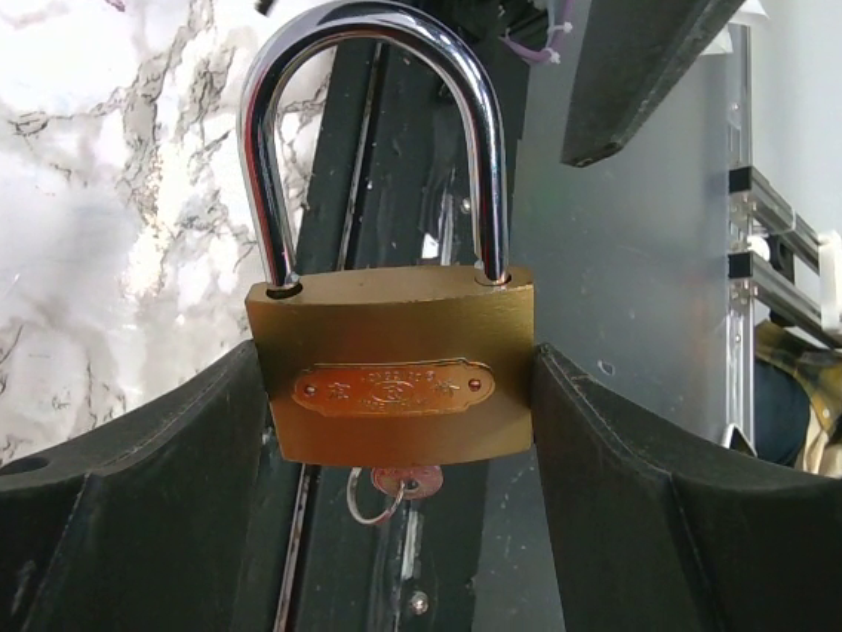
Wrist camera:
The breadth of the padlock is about 54 millimetres.
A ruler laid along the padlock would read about 108 millimetres.
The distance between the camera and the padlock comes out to 134 millimetres.
